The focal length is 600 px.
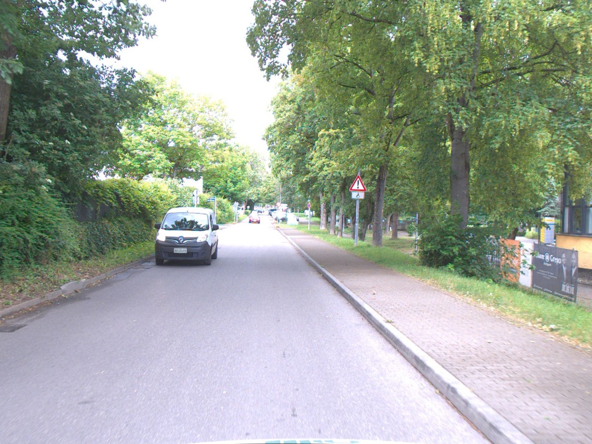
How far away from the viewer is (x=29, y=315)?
916 centimetres

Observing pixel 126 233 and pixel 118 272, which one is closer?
pixel 118 272

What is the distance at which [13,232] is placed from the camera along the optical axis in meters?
10.7

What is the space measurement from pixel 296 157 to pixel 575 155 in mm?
29948

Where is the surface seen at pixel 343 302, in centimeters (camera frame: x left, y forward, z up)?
(-88, 1101, -141)

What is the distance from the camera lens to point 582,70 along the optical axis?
16.3 m

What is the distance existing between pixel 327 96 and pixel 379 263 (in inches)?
494

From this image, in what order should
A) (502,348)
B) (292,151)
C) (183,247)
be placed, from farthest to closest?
(292,151) → (183,247) → (502,348)

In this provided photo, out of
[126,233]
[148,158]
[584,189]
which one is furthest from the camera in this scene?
[148,158]

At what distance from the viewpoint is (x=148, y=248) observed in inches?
863

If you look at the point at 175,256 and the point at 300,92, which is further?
the point at 300,92

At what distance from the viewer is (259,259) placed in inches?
866

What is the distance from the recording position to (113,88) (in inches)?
526

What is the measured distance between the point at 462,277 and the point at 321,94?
13.3m

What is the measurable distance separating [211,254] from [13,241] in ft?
28.7

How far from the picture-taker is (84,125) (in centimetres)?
1284

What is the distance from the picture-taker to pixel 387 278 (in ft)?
46.7

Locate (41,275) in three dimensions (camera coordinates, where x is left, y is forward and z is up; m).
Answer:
(4.99, 11.62, -0.99)

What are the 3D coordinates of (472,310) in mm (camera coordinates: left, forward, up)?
(-2708, 9268, -1306)

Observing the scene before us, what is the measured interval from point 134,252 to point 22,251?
320 inches

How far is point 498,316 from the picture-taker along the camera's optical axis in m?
8.80

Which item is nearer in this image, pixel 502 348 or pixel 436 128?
pixel 502 348

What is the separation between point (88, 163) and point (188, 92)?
42635 mm
